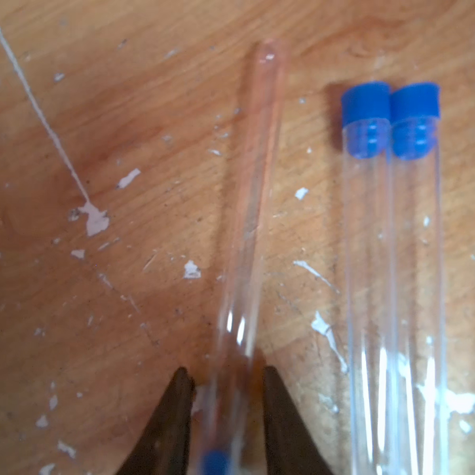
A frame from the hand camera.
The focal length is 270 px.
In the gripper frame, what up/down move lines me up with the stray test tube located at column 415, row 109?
For the arm to point straight at the stray test tube located at column 415, row 109, its up/down shift in the end effector's frame is 0.081 m up.
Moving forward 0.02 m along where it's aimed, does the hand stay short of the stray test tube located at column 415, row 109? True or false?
true
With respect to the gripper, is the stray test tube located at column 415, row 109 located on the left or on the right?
It's right for the stray test tube located at column 415, row 109.
